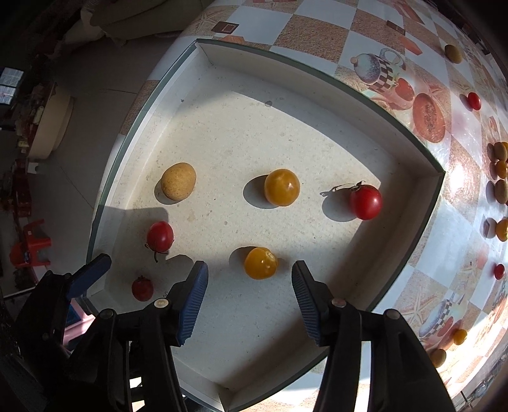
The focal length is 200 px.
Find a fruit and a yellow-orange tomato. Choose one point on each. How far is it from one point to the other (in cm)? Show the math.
Fruit: pixel (281, 183), depth ≈ 11.2 cm
Yellow-orange tomato: pixel (260, 263), depth ≈ 12.0 cm
Gap across the image ≈ 5.0 cm
Depth gap = 12.0 - 11.2 = 0.8 cm
Straight-line distance = √(gap across the image² + depth gap²) = √(5.0² + 0.8²) = 5.1 cm
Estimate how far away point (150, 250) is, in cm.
15.8
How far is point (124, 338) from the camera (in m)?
0.060
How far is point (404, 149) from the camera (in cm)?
9.5
